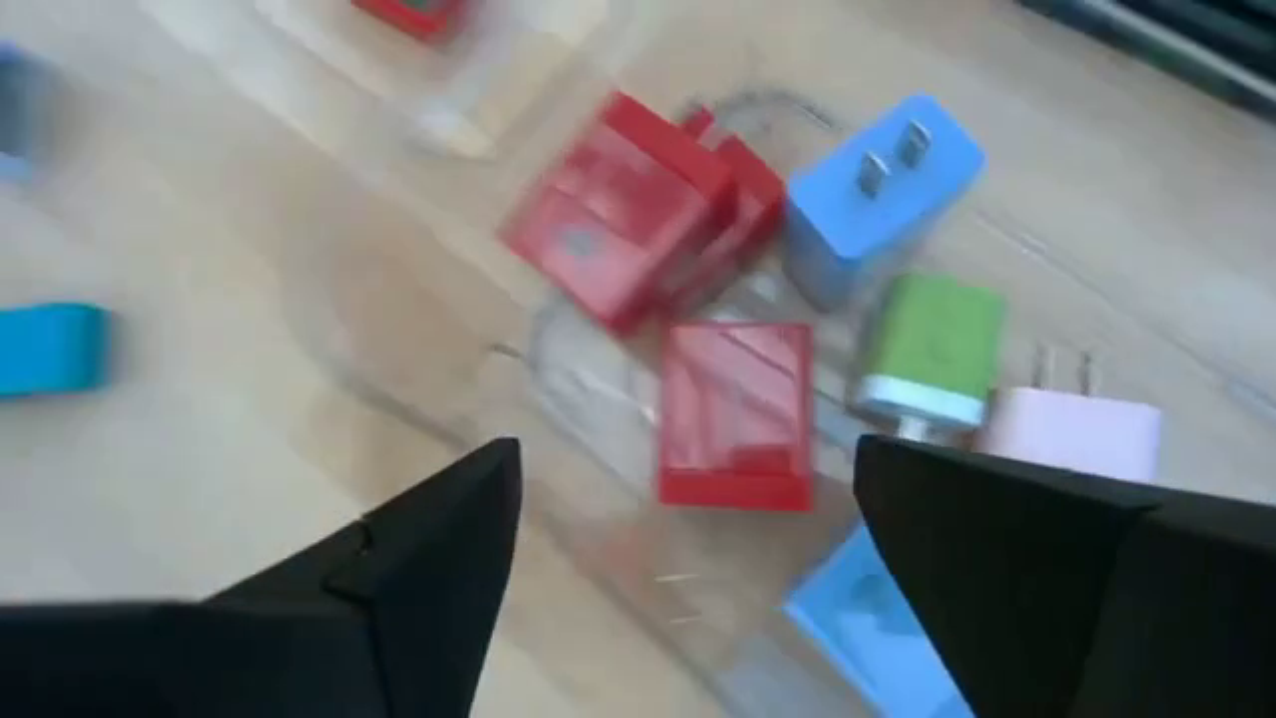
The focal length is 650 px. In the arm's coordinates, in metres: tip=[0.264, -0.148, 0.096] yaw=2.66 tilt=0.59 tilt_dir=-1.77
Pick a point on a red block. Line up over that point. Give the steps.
Red block: pixel (738, 395)
Spot straight below the gripper: (723, 476)
Gap right in the picture ≈ 0.005 m
Gap up in the picture ≈ 0.023 m
Picture right, in the arm's axes = (cos(yaw), sin(yaw)) = (cos(2.66), sin(2.66)) = (-0.886, 0.463)
Picture up, in the arm's axes = (-sin(yaw), cos(yaw)) = (-0.463, -0.886)
Move = gap right × picture right + gap up × picture up = 0.005 × (-0.886, 0.463) + 0.023 × (-0.463, -0.886) = (-0.015, -0.018) m
Goal = tip + move = (0.264, -0.148) + (-0.015, -0.018) = (0.249, -0.166) m
Distance to move = √((-0.015)² + (-0.018)²) = 0.023 m
Lined up to begin with (within 0.02 m)? 0.023 ≥ 0.02, so no
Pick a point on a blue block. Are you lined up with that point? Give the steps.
Blue block: pixel (848, 226)
Spot straight below the gripper: (723, 476)
Gap right in the picture ≈ 0.035 m
Gap up in the picture ≈ 0.063 m
Picture right, in the arm's axes = (cos(yaw), sin(yaw)) = (cos(2.66), sin(2.66)) = (-0.886, 0.463)
Picture up, in the arm's axes = (-sin(yaw), cos(yaw)) = (-0.463, -0.886)
Move = gap right × picture right + gap up × picture up = 0.035 × (-0.886, 0.463) + 0.063 × (-0.463, -0.886) = (-0.060, -0.040) m
Goal = tip + move = (0.264, -0.148) + (-0.060, -0.040) = (0.204, -0.188) m
Distance to move = √((-0.060)² + (-0.040)²) = 0.072 m
Lined up (within 0.02 m)? 0.072 ≥ 0.02, so no
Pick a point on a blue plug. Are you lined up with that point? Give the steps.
Blue plug: pixel (50, 332)
Spot straight below the gripper: (723, 476)
Gap right in the picture ≈ -0.265 m
Gap up in the picture ≈ 0.056 m
Picture right, in the arm's axes = (cos(yaw), sin(yaw)) = (cos(2.66), sin(2.66)) = (-0.886, 0.463)
Picture up, in the arm's axes = (-sin(yaw), cos(yaw)) = (-0.463, -0.886)
Move = gap right × picture right + gap up × picture up = -0.265 × (-0.886, 0.463) + 0.056 × (-0.463, -0.886) = (0.209, -0.172) m
Goal = tip + move = (0.264, -0.148) + (0.209, -0.172) = (0.473, -0.320) m
Distance to move = √(0.209² + (-0.172)²) = 0.271 m
Lined up (within 0.02 m)? 0.271 ≥ 0.02, so no
